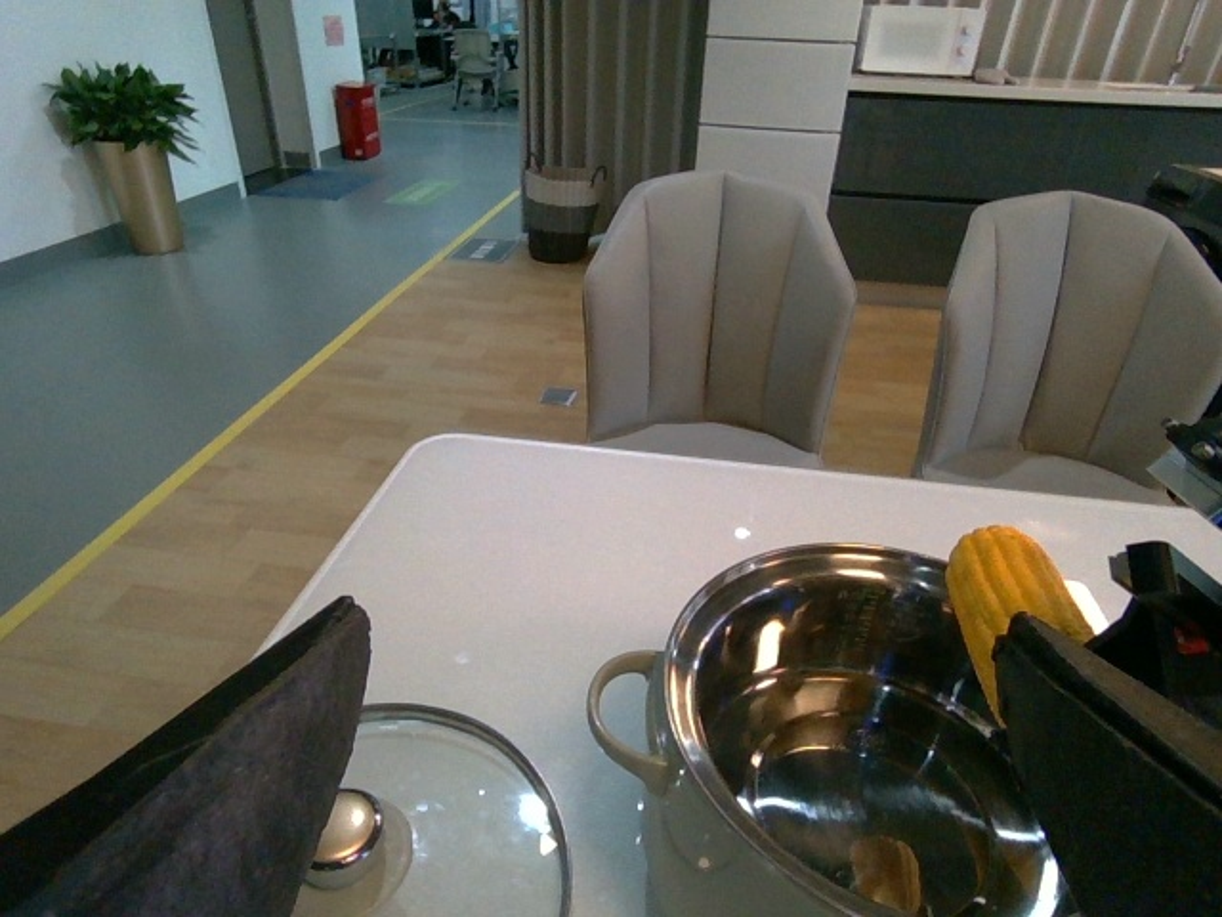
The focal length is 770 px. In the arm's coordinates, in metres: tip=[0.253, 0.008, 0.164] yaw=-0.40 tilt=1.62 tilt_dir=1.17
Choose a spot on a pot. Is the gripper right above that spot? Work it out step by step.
Pot: pixel (669, 853)
Going straight down, the gripper lands: below the image
Error right in the image ≈ 0.028 m
Error up in the image ≈ 0.165 m
Image right, in the arm's axes = (cos(yaw), sin(yaw)) = (cos(-0.40), sin(-0.40)) = (0.921, -0.389)
Image up, in the arm's axes = (-sin(yaw), cos(yaw)) = (0.389, 0.921)
Move = error right × image right + error up × image up = 0.028 × (0.921, -0.389) + 0.165 × (0.389, 0.921) = (0.090, 0.141) m
Target = tip + move = (0.253, 0.008) + (0.090, 0.141) = (0.343, 0.149) m
Distance to move = √(0.090² + 0.141²) = 0.167 m
Lined up (within 0.02 m)? 0.167 ≥ 0.02, so no
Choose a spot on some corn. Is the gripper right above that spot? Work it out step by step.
Corn: pixel (1012, 583)
Going straight down, the gripper lands: below the image
Error right in the image ≈ 0.167 m
Error up in the image ≈ 0.185 m
Image right, in the arm's axes = (cos(yaw), sin(yaw)) = (cos(-0.40), sin(-0.40)) = (0.921, -0.389)
Image up, in the arm's axes = (-sin(yaw), cos(yaw)) = (0.389, 0.921)
Move = error right × image right + error up × image up = 0.167 × (0.921, -0.389) + 0.185 × (0.389, 0.921) = (0.226, 0.105) m
Target = tip + move = (0.253, 0.008) + (0.226, 0.105) = (0.479, 0.113) m
Distance to move = √(0.226² + 0.105²) = 0.249 m
Lined up (within 0.02 m)? 0.249 ≥ 0.02, so no
